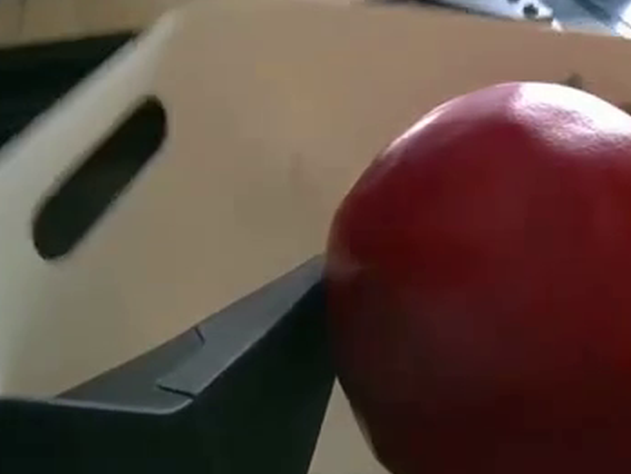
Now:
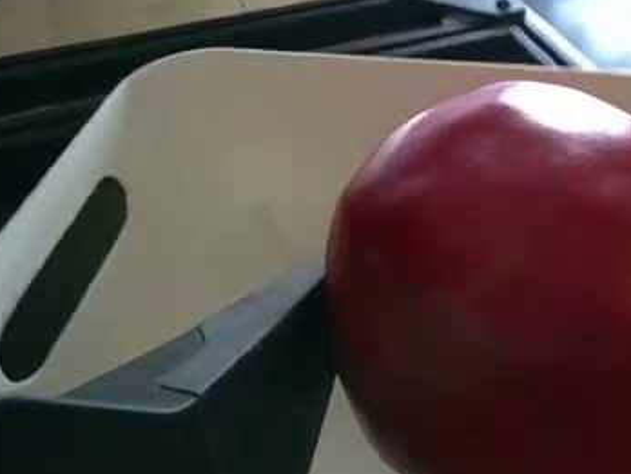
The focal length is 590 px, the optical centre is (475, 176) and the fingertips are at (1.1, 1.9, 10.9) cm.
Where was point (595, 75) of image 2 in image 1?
[628, 43]
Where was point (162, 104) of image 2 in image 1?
[203, 44]
